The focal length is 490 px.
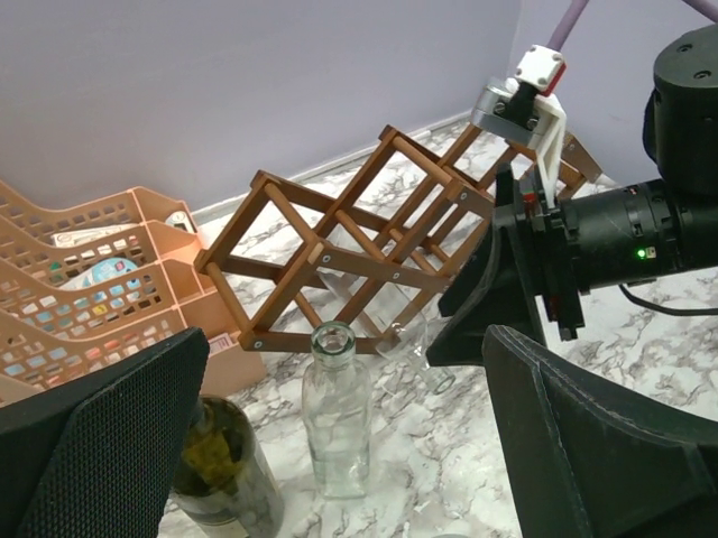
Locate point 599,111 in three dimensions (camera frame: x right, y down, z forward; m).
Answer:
(0.436, -0.285, 0.869)

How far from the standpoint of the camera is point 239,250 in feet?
2.413

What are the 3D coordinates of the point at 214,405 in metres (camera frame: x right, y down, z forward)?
(-0.101, 0.096, 0.342)

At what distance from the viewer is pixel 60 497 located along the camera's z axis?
7.7cm

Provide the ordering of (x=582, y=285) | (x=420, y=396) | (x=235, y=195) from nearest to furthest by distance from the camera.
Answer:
(x=582, y=285) → (x=420, y=396) → (x=235, y=195)

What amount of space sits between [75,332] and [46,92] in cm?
28.9

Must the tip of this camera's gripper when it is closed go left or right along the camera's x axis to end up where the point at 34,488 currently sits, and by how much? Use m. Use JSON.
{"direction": "left", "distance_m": 0.043}

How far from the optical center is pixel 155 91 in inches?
25.35

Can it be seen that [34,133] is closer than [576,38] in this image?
Yes

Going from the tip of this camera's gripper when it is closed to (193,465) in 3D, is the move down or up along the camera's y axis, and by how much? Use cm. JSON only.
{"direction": "down", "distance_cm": 10.9}

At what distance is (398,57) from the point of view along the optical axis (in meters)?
0.827

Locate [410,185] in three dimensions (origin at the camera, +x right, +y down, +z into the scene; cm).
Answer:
(8.8, -14.4, 83.8)

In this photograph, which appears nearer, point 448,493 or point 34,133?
point 448,493

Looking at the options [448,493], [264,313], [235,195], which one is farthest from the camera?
[235,195]

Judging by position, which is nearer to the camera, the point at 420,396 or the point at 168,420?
the point at 168,420

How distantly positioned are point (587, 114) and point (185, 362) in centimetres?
94.9

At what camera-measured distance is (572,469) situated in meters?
0.089

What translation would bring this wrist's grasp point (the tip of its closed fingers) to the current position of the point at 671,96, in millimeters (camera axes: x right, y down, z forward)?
(145, -98, 65)

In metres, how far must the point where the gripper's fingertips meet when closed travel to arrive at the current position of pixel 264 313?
0.299

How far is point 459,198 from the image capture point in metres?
0.468

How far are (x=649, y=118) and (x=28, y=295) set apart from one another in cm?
61.2

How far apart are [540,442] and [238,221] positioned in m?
0.424

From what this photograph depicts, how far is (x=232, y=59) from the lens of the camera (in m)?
0.673

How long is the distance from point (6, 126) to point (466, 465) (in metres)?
0.657

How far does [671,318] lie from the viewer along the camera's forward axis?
2.114ft

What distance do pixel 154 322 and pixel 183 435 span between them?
461mm

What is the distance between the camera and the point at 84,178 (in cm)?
66.7
